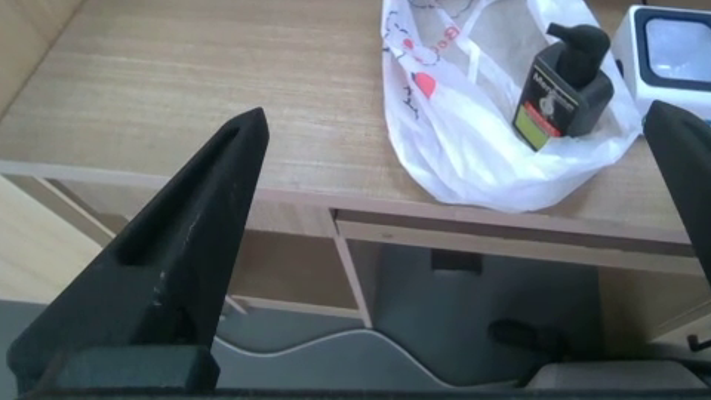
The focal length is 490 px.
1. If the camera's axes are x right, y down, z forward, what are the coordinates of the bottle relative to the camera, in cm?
[12.2, -4.2, 37.4]
